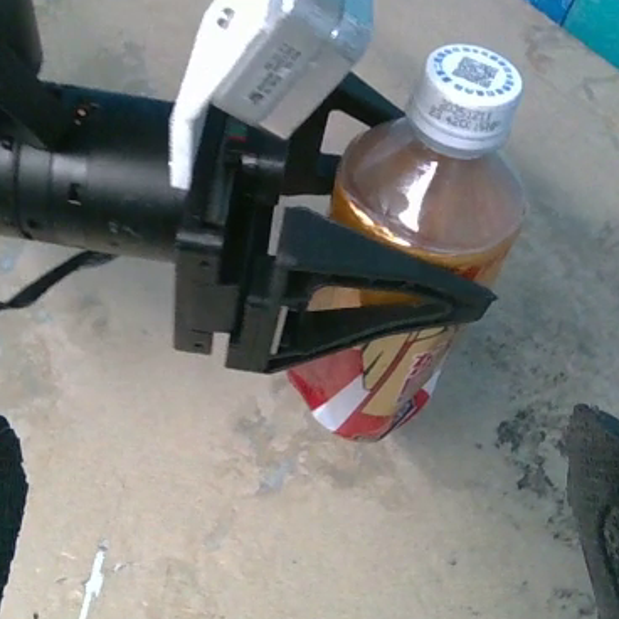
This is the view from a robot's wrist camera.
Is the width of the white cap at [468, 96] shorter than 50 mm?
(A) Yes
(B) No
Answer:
(A) Yes
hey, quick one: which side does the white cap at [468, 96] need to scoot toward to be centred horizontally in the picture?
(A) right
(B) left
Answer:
(B) left
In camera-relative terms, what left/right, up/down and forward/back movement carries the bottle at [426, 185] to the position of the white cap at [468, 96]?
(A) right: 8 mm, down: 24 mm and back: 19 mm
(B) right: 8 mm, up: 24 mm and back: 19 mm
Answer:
(B) right: 8 mm, up: 24 mm and back: 19 mm
